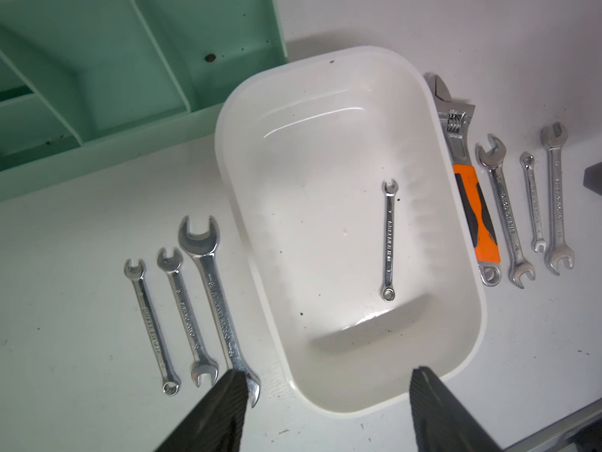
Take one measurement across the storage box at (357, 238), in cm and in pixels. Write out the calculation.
Physical size ≈ 24.4 cm
Endpoints: (302, 60), (406, 391)
Size in the image = √((406 - 302)² + (391 - 60)²) = 347 px
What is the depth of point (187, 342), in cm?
24.4
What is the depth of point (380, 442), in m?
0.267
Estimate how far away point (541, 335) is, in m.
0.284
